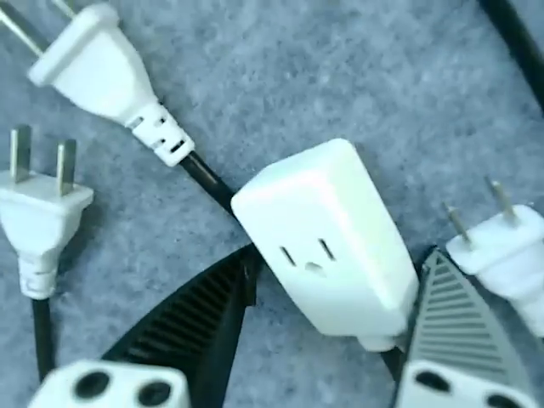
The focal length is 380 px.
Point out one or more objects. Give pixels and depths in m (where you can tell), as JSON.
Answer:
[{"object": "grey carpet", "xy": [256, 94], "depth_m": 0.095}, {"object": "loose plug", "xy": [506, 250], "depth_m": 0.096}, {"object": "black cord", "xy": [208, 180]}]

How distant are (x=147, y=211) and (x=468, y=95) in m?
0.089

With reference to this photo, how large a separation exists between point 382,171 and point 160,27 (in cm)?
6.5

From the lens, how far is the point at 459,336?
0.275ft

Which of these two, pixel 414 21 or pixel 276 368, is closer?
pixel 414 21

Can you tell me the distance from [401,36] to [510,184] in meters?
0.049

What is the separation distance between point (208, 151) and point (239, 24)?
0.104ft

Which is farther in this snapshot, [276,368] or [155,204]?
[276,368]

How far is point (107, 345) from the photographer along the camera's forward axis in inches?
5.14

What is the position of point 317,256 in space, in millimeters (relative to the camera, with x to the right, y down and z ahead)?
(11, 12, 89)

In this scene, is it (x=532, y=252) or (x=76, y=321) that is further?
(x=76, y=321)

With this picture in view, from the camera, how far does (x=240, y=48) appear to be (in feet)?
0.297

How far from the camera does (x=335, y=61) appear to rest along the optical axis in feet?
0.298

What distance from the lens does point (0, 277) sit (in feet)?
0.393

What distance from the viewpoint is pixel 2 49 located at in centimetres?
9.2

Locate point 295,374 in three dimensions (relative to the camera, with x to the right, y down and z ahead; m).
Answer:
(0.008, 0.059, 0.133)

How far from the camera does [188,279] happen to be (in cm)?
11.8

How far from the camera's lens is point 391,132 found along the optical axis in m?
0.097
